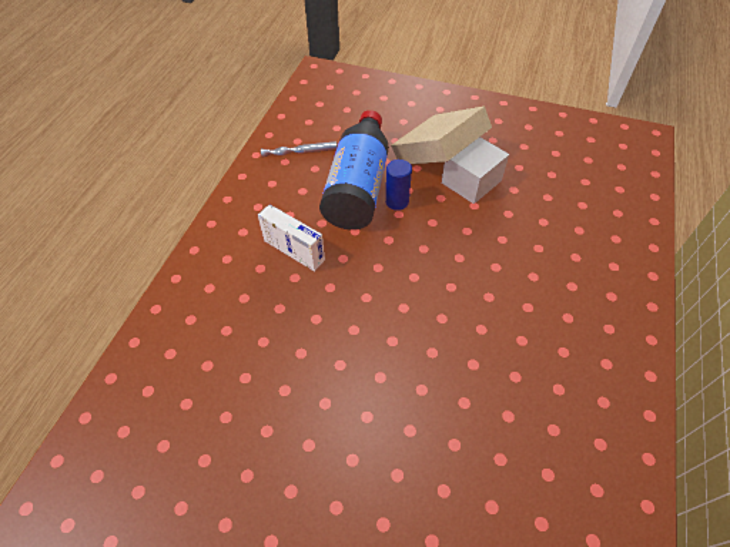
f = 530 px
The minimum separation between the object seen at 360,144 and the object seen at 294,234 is 3.8 cm.
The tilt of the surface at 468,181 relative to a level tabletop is 89°.
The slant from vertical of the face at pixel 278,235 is 1°.
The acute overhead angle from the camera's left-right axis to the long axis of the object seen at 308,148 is 8°.
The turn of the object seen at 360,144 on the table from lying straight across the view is 80°.
